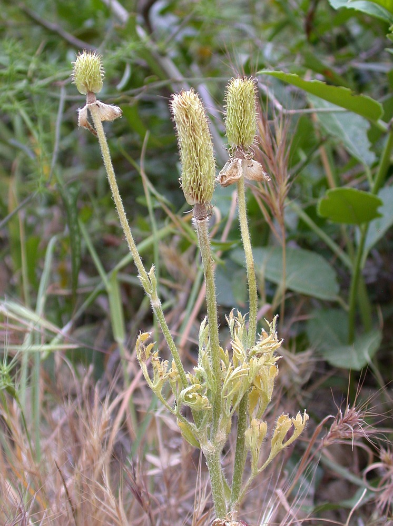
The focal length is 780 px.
The distance from the camera to point (286, 276) comes out to 18.1 inches.
From the viewpoint of this photo, the spiky seed pod at (194, 147) is 9.4 inches away.
From the lens, the plant stem at (252, 342) is about 10.5 inches away.
Seen from the camera, the green leaf at (333, 94) lies further off than the hairy flower stalk at (226, 178) by about 4.1 inches.
Weighing point (188, 138) against point (356, 147) for camera distance, the nearer is point (188, 138).
The vector from the spiky seed pod at (194, 147) to the hairy flower stalk at (226, 178) has a length of 0.9 inches.
